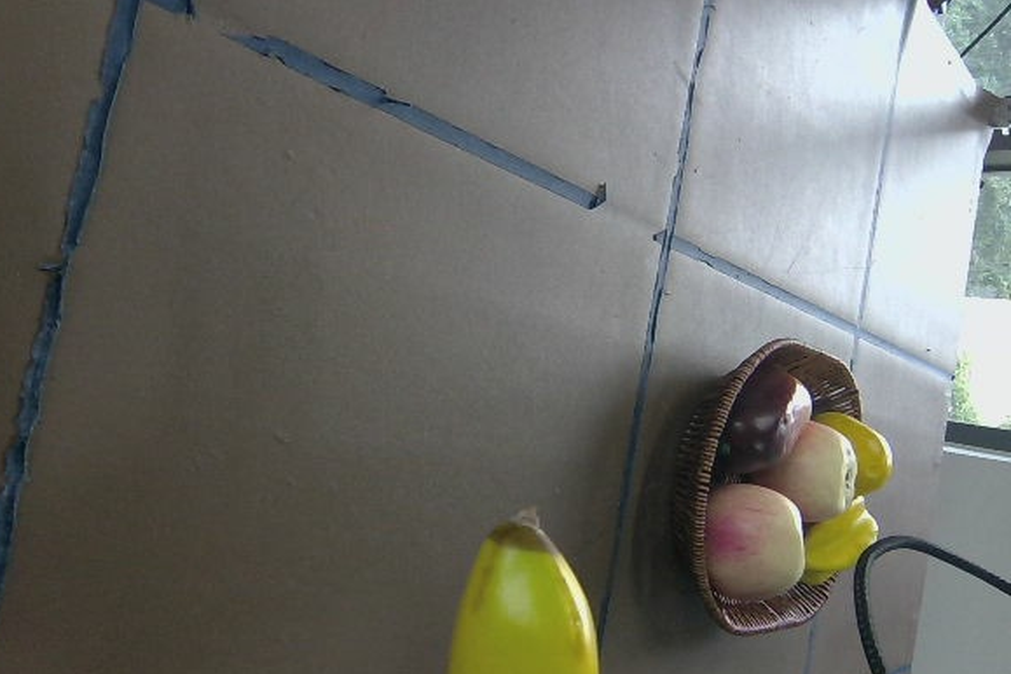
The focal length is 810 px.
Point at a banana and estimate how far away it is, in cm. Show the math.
Pixel: (524, 662)
Endpoints: (458, 616), (591, 616)
Apparent size = 591 - 458 = 133 px
Physical size ~ 2.9 cm
Depth = focal length * physical size / apparent size = 810 * 2.9 / 133 = 17.7 cm
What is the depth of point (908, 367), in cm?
98.0
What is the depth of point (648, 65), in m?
0.540
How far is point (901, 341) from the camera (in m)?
0.957
